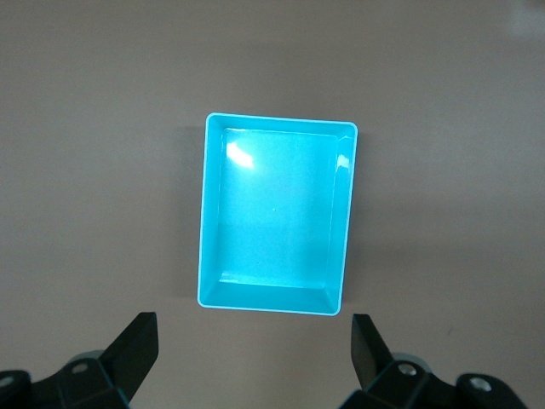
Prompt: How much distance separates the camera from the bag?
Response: Not in frame

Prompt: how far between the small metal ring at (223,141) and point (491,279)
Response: Not visible

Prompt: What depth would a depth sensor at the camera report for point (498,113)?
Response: About 62.4 cm

